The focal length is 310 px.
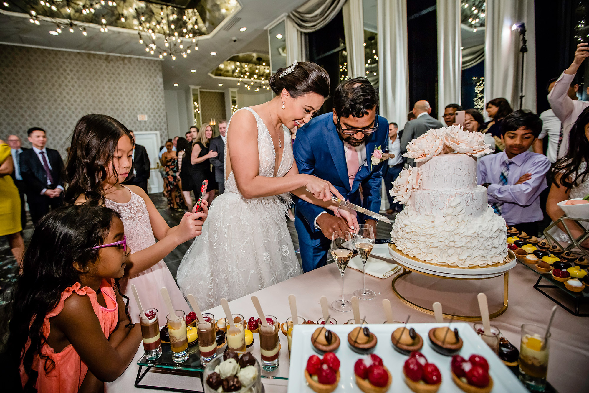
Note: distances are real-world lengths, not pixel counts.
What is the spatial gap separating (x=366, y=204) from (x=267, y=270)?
97cm

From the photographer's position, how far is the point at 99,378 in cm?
94

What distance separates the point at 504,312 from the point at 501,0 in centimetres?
460

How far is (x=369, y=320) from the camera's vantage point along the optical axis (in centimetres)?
114

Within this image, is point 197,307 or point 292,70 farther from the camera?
point 292,70

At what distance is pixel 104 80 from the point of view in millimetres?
9383

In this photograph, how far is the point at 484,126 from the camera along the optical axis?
4199 mm

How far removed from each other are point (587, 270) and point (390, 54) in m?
5.28

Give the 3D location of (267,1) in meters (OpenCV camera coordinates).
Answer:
(-0.59, -4.30, 6.82)

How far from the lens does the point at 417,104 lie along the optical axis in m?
5.07

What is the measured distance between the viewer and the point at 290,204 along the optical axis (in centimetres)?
233

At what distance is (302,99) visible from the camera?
5.83 feet

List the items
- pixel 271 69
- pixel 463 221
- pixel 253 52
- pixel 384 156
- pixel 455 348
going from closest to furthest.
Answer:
pixel 455 348, pixel 463 221, pixel 384 156, pixel 271 69, pixel 253 52

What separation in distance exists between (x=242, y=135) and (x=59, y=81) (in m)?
10.0

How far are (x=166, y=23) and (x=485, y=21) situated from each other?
7.54m

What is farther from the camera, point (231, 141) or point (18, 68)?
point (18, 68)

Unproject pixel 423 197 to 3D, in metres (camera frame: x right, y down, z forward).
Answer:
(0.56, 0.01, 1.35)

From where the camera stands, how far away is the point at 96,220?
1.13 metres

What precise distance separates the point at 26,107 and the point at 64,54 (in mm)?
1812

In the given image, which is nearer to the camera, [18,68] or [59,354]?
[59,354]

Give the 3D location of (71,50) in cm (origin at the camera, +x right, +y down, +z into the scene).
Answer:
(-636, -416, 882)

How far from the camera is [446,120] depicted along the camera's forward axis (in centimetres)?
480

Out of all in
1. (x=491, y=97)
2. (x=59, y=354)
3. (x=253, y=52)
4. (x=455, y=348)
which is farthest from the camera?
(x=253, y=52)
